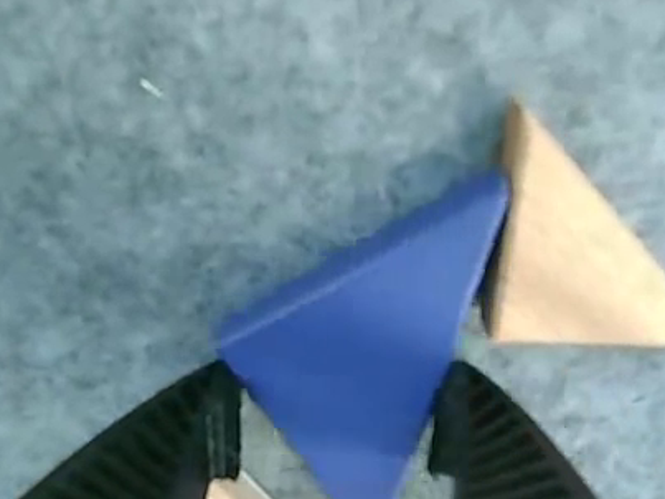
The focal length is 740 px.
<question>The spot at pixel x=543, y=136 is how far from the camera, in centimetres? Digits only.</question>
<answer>9.8</answer>
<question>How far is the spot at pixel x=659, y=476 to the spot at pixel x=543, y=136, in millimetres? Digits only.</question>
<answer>69</answer>
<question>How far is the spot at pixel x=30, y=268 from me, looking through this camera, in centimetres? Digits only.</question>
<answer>11.2</answer>
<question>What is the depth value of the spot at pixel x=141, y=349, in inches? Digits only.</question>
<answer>4.7</answer>
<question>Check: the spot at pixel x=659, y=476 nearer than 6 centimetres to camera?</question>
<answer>no</answer>
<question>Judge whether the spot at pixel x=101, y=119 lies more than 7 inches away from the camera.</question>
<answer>no</answer>
